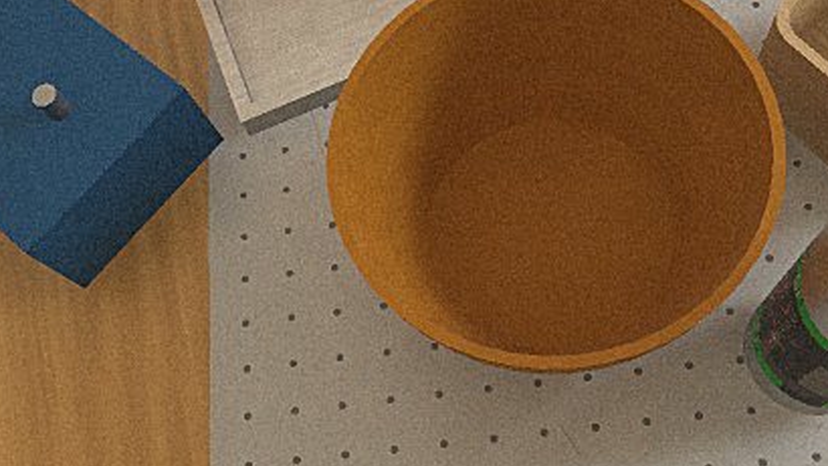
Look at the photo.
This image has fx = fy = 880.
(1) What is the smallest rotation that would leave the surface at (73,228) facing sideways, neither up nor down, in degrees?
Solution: 0
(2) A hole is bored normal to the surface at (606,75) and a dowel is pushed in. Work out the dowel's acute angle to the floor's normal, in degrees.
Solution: 72
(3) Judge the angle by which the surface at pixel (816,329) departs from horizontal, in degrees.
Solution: 90
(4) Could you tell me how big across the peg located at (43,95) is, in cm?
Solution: 1
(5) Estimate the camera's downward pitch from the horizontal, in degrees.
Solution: 68
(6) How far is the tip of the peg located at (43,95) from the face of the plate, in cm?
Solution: 1
